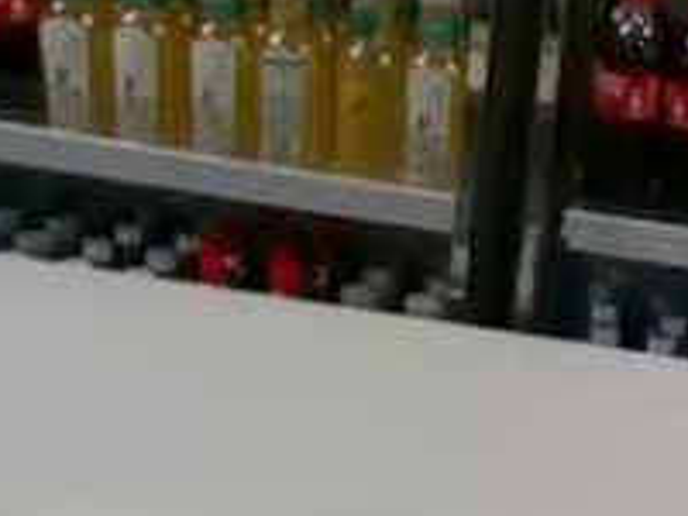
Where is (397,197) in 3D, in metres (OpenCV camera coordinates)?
(0.056, -0.059, 1.161)

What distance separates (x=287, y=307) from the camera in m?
0.67

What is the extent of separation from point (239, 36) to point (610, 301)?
1.632 feet

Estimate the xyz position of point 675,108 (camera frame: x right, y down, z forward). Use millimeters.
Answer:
(319, -148, 1086)

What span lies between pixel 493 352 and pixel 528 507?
0.516 ft

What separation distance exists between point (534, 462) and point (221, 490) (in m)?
0.14

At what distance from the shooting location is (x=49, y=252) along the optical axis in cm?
140.0

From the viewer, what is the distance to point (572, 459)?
0.52 meters

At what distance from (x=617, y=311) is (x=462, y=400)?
0.79 metres

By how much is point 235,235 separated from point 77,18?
27.2 centimetres

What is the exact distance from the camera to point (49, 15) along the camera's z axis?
124.5 cm

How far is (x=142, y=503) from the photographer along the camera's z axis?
47.8 centimetres

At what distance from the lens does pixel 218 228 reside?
1446 mm

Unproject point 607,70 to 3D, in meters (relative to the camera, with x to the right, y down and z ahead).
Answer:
(0.251, -0.181, 1.088)

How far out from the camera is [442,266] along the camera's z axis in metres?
1.38

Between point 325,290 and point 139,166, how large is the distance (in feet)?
0.75

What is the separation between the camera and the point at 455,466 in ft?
1.67

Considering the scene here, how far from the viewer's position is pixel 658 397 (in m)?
0.58
